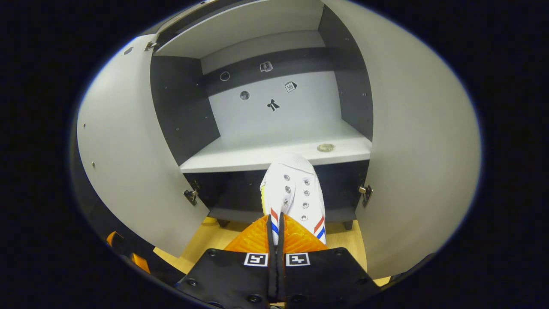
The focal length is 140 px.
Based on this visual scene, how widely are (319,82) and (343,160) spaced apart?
0.352 m

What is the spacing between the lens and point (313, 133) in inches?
15.29

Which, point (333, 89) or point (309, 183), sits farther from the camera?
point (333, 89)

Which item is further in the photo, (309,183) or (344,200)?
(344,200)

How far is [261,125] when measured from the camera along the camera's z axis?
20.49 inches

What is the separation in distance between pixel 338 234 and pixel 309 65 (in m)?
0.660

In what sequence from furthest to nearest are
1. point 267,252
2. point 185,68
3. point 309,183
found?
point 185,68, point 309,183, point 267,252

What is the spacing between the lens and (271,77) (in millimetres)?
415

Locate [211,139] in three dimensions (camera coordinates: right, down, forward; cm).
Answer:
(-25.7, -8.3, 50.2)

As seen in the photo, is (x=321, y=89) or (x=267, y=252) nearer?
(x=267, y=252)

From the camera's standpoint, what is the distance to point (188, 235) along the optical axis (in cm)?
28.8

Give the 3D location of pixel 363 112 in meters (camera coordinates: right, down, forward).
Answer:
(0.197, -0.114, 0.245)

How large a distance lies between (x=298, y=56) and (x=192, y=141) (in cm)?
50.3

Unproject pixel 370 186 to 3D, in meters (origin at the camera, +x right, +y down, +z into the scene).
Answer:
(0.184, 0.063, 0.214)

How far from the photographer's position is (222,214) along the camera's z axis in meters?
0.384

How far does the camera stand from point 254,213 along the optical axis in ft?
1.236

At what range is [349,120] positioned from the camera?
36.8 cm

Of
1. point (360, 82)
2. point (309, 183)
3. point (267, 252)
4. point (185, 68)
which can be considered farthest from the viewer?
point (185, 68)

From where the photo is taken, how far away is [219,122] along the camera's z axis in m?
0.532

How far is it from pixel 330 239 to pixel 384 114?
1.372 feet

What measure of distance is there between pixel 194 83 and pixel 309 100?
17.67 inches

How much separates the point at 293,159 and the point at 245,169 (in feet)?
0.426

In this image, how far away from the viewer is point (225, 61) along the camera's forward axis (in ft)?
1.264
